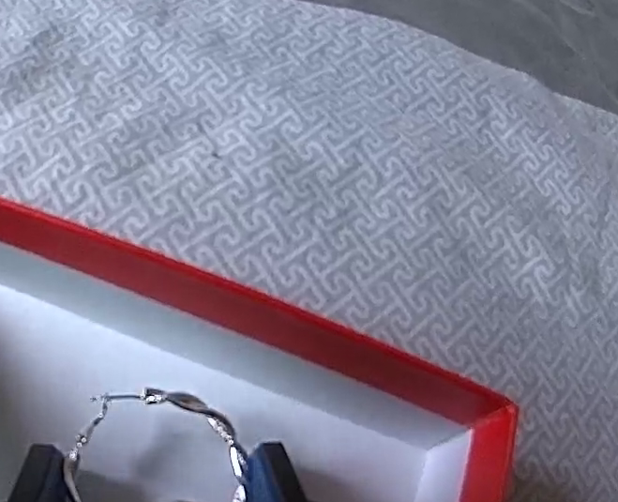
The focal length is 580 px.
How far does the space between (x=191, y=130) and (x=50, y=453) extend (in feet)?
0.315

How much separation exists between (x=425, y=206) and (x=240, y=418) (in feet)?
0.265

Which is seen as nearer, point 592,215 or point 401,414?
point 401,414

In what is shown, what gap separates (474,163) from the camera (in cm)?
17.9

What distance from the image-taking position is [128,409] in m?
0.118

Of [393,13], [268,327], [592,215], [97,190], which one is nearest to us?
[268,327]

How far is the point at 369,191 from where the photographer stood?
162 mm

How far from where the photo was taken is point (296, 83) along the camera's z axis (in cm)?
17.6

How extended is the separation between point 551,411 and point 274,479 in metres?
0.087

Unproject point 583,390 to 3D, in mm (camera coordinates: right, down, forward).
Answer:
(82, 37, 152)

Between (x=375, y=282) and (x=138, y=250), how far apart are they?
0.227ft

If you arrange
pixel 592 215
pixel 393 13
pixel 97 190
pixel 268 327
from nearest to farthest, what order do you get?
1. pixel 268 327
2. pixel 97 190
3. pixel 592 215
4. pixel 393 13

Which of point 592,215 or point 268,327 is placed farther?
point 592,215

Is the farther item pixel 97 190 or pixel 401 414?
pixel 97 190

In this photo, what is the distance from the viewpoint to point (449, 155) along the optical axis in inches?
6.97

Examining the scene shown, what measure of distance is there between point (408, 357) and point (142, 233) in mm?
73

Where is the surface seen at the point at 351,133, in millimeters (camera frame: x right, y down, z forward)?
(13, -35, 170)

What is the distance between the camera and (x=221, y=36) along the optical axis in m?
0.180

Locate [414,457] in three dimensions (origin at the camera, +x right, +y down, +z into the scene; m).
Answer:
(0.026, 0.047, 0.129)

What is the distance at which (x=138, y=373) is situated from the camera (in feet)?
0.402

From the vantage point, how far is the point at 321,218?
0.154 m

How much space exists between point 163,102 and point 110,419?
0.092 m

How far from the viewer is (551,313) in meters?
0.160
